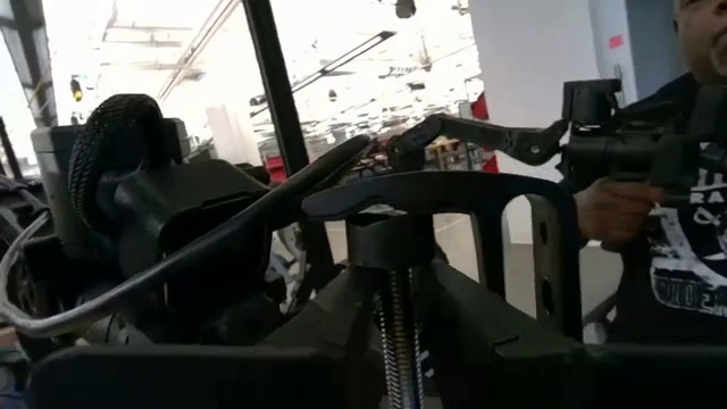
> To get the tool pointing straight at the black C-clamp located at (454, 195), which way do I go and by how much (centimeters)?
1.3 cm right and 2.6 cm up
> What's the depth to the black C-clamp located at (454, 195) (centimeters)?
9.5 cm
